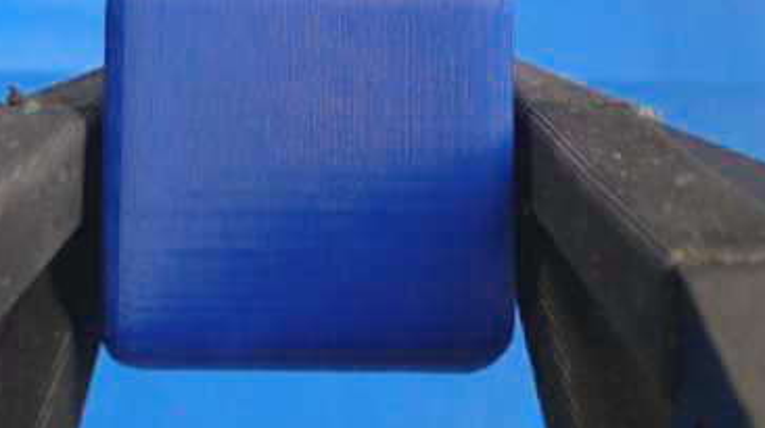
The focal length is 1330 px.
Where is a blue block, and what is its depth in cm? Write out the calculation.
Position in the image: (310, 161)
Edge pixels: (103, 167), (513, 167)
Apparent size = 513 − 103 = 410 px
True size ≈ 4.2 cm
Depth = focal length × true size ÷ apparent size = 1330 × 4.2 ÷ 410 = 13.6 cm
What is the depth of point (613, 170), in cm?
11.7
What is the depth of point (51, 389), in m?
0.13
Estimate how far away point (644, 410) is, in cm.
12.3
